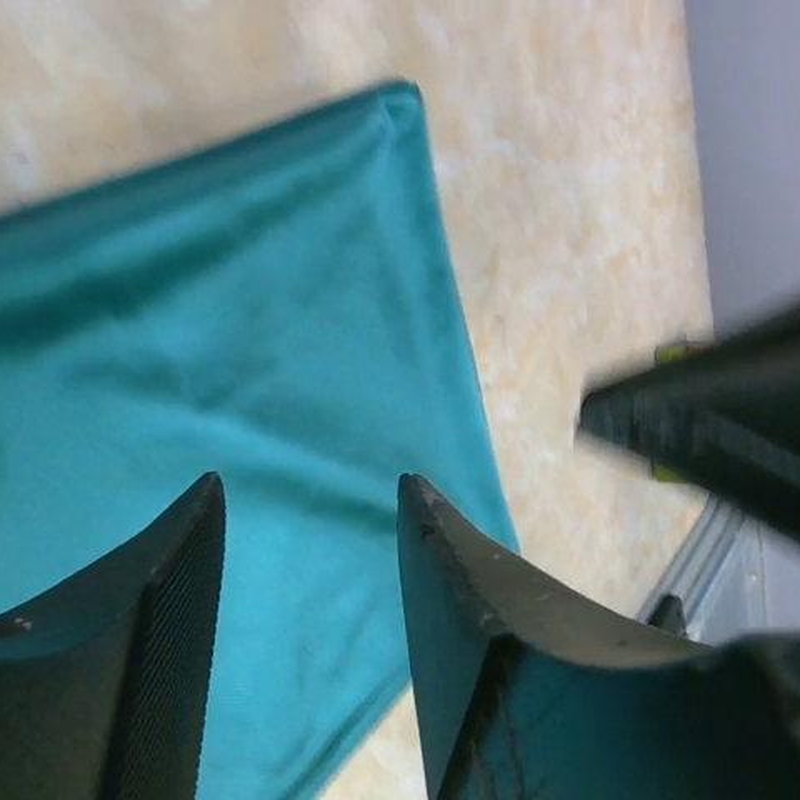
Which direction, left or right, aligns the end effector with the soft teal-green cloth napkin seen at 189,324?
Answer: Left
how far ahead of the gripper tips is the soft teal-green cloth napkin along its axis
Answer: 8.7 cm
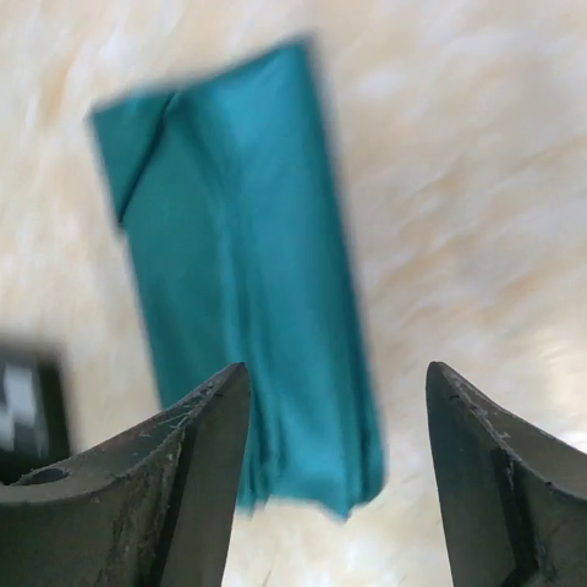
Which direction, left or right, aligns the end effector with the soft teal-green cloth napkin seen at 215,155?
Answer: Left
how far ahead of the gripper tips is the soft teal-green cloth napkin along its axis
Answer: 17.1 cm
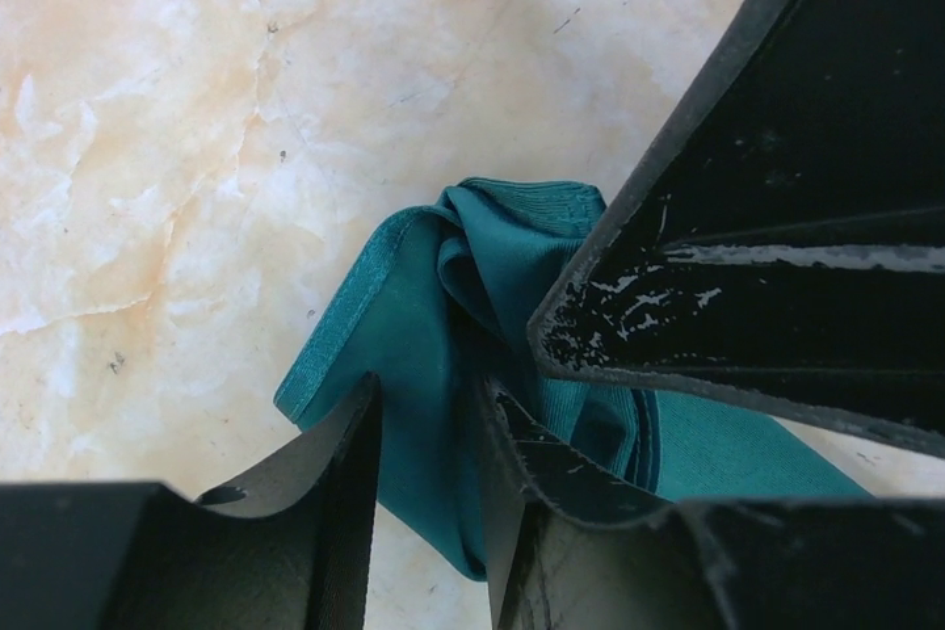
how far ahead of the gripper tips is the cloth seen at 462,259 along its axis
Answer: 2.3 cm
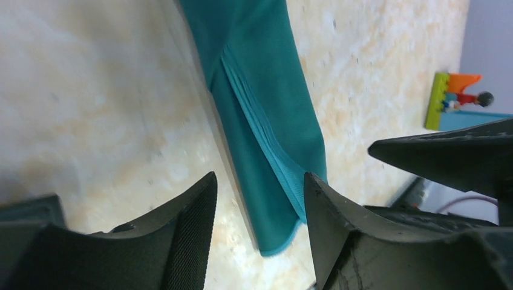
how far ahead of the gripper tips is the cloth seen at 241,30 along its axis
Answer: 8.5 cm
